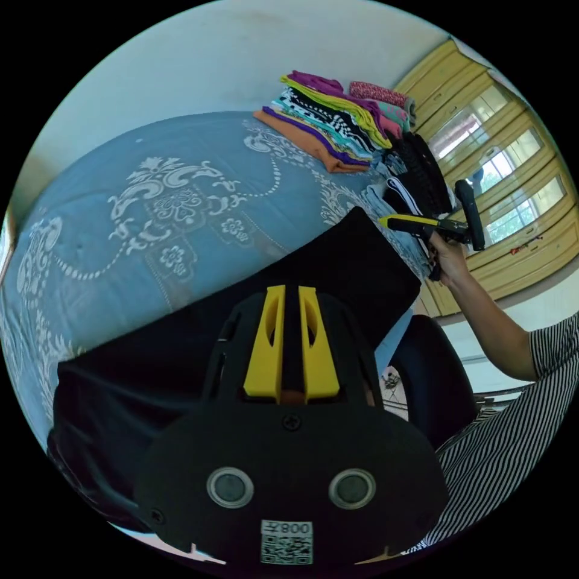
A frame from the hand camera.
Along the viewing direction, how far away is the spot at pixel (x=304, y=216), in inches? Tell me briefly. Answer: About 15.0 in.
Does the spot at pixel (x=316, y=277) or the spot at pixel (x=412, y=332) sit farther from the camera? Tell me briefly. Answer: The spot at pixel (x=412, y=332), I'd say.
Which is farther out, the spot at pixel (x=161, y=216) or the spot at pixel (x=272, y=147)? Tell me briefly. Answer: I think the spot at pixel (x=272, y=147).
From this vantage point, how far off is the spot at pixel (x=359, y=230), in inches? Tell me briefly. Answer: It's roughly 17.0 in from the lens.
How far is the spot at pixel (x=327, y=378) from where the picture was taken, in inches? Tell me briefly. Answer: 2.6 in or so.
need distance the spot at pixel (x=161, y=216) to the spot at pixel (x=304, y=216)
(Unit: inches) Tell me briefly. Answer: Estimated: 12.3 in.
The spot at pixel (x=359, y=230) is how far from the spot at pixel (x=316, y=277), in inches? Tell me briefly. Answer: Just about 9.2 in.
